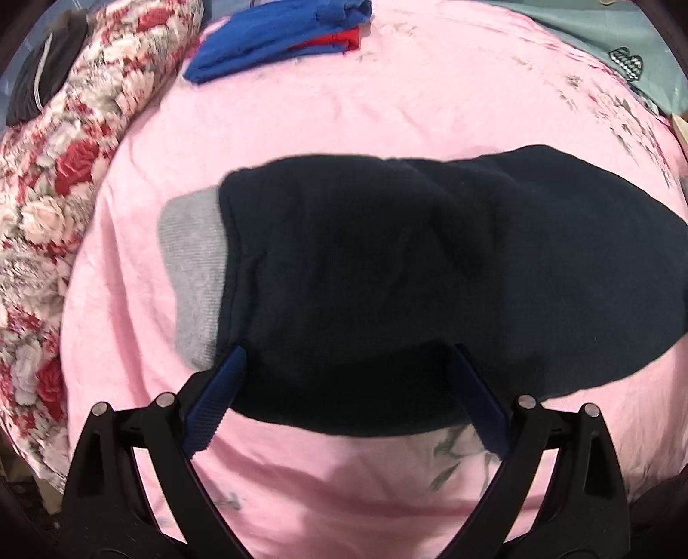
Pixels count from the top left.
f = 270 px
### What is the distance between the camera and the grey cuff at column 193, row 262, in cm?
11.2 cm

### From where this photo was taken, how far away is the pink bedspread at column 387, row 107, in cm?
18.9 cm

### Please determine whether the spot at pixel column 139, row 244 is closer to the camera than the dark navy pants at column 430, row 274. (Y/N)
N

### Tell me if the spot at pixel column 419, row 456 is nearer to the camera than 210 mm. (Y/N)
Y

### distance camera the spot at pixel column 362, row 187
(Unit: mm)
112 mm

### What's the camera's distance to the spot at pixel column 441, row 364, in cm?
10.3 cm

